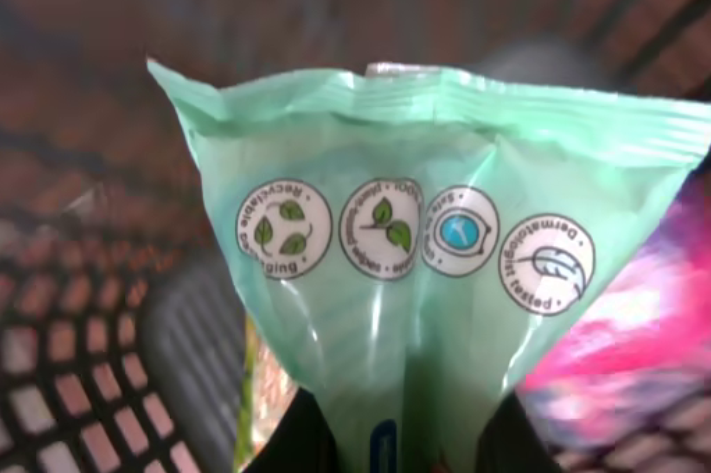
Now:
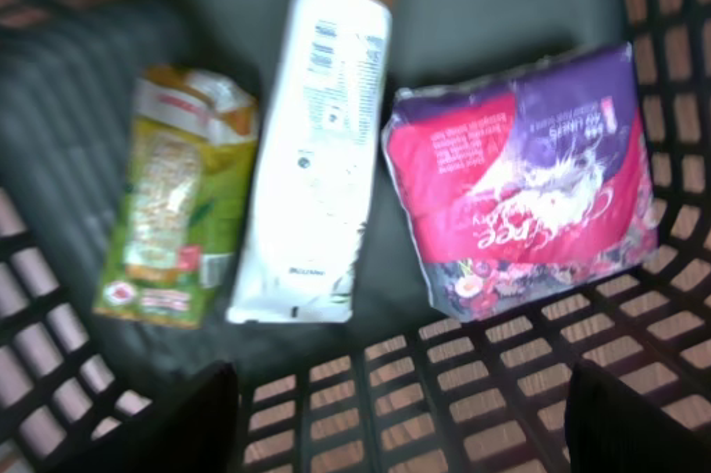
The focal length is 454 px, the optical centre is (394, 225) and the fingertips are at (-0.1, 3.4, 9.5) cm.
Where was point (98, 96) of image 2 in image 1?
[222, 306]
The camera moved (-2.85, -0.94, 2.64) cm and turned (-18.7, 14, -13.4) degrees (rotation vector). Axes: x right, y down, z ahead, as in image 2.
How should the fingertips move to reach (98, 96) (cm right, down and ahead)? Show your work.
In image 1: (222, 306)
Lens distortion: small, but the point shifts too little to triangulate reliably
Depth ≈ 24.5 cm
Right of the camera ≈ -16.2 cm
Down from the camera ≈ -7.0 cm
Offset = (right, down, depth) - fingertips = (-16.2, -7.0, 24.5) - (-0.1, 3.4, 9.5) = (-16.1, -10.4, 15.0) cm
Is that point where the fingertips would close? no
